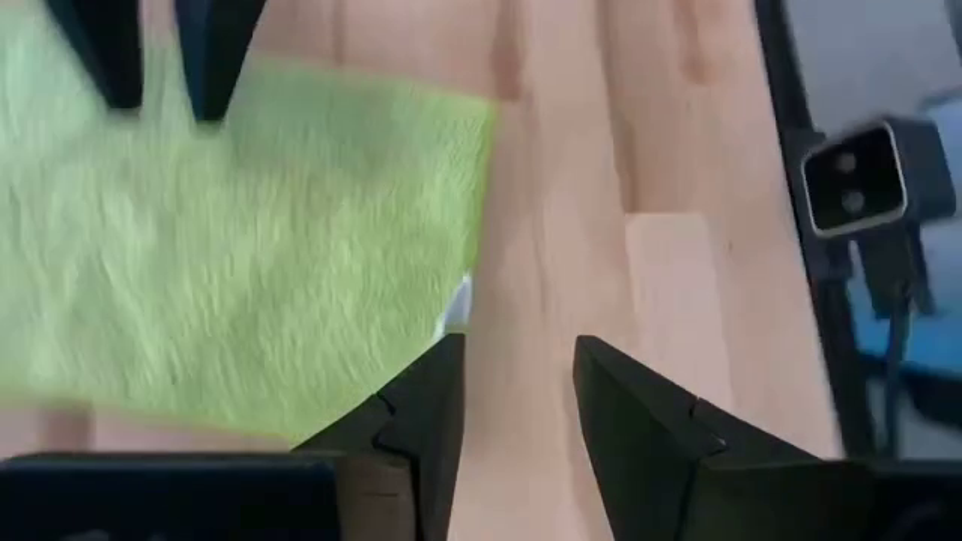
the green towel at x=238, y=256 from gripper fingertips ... 14.1 cm
